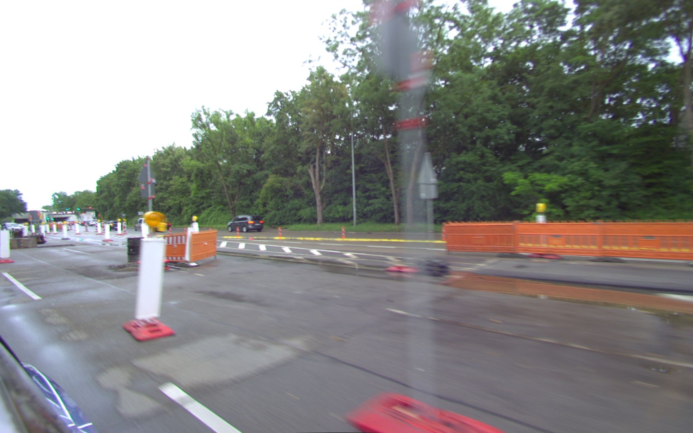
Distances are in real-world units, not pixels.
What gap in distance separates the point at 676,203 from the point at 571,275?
16915 millimetres

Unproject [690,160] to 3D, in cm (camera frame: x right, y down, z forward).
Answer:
(1958, -297, 2020)

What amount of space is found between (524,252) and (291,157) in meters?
40.8

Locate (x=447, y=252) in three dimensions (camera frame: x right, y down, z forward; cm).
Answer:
(397, 133, 1344)

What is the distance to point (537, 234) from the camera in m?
10.8

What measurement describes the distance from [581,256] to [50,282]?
1452 centimetres

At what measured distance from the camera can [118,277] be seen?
10.1 metres

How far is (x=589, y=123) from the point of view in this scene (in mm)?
21443

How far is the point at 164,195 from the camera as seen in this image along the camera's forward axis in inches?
2445

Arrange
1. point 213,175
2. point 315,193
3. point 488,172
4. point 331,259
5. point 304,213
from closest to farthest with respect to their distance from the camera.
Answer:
point 331,259
point 488,172
point 304,213
point 315,193
point 213,175

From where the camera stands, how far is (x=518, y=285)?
1101 cm

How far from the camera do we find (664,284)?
6.94 m

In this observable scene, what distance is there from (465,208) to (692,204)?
1120cm

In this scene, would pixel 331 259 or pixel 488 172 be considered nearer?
pixel 331 259

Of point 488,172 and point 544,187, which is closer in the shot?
point 544,187

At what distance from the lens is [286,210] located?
1522 inches

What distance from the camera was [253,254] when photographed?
15.6 metres

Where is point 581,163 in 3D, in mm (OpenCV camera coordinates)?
(13568, -2815, 20328)

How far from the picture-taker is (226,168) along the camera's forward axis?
44.5 meters

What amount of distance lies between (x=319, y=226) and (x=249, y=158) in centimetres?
1495

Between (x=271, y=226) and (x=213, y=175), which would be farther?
(x=213, y=175)

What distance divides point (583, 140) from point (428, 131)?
79.5 feet

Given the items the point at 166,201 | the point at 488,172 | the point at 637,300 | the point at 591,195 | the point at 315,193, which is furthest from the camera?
the point at 166,201
